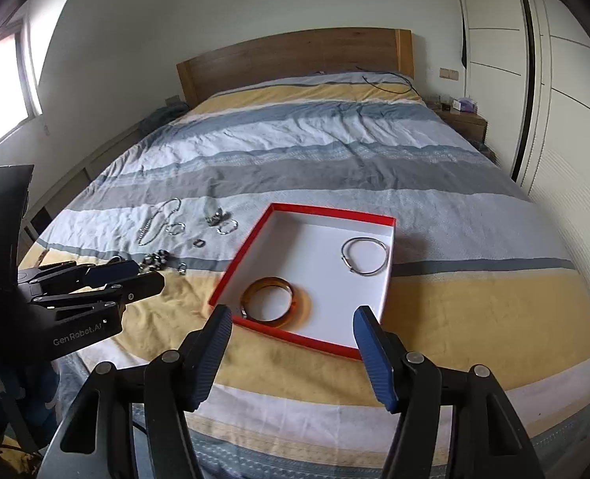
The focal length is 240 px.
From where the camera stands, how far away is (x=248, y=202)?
49.0 cm

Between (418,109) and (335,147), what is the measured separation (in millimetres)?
686

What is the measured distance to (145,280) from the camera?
0.161 metres

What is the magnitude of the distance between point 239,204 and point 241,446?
428 millimetres

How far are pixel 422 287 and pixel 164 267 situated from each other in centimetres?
41.9

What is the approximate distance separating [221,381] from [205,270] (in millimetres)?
188

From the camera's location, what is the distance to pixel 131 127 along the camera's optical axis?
1646 mm

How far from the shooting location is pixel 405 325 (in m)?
0.255

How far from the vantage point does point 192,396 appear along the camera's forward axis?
0.061m

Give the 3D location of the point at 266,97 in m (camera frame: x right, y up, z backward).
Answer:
(-0.173, 0.869, -1.302)

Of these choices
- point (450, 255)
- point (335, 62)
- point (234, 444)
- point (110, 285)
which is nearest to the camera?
point (110, 285)

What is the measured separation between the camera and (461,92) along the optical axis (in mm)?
1360

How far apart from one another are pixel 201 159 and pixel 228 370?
67.9cm

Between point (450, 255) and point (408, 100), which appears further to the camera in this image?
point (408, 100)

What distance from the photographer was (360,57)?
4.434ft

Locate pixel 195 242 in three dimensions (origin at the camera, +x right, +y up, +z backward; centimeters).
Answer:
(-18.7, -0.5, -43.1)

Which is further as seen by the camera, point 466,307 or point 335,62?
point 335,62

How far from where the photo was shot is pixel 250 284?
0.330 metres

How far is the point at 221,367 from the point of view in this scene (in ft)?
0.832

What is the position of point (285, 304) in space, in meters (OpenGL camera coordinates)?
(-0.013, -0.085, -0.311)

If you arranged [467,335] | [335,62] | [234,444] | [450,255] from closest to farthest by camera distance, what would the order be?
[234,444] < [467,335] < [450,255] < [335,62]

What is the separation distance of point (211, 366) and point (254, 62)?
2015 mm

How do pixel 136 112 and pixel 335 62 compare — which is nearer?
pixel 335 62
